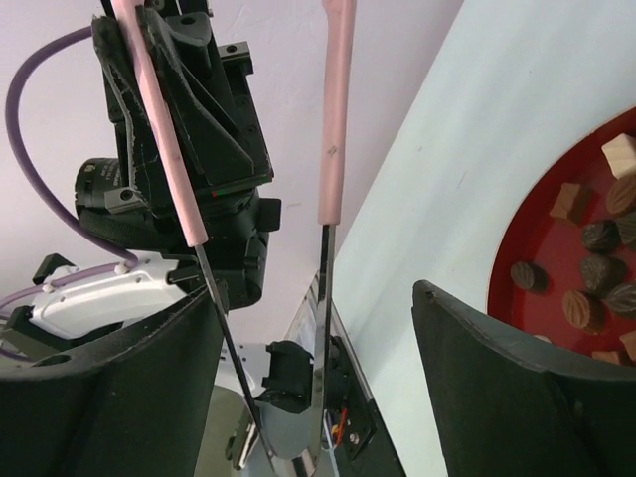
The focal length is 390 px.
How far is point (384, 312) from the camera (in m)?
0.585
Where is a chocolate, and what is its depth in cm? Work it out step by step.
Location: (583, 310)
Edges: (576, 327), (591, 296)
Span in the image = √((591 - 576)² + (327 - 296)²) = 34 px
Actual span ≈ 2.7 cm
Distance = focal length · actual span / span in the image = 390 · 2.7 / 34 = 31.0 cm
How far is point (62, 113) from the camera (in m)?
0.633
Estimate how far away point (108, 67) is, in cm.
11.3
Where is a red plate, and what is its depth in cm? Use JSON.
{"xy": [547, 242], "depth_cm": 36.2}
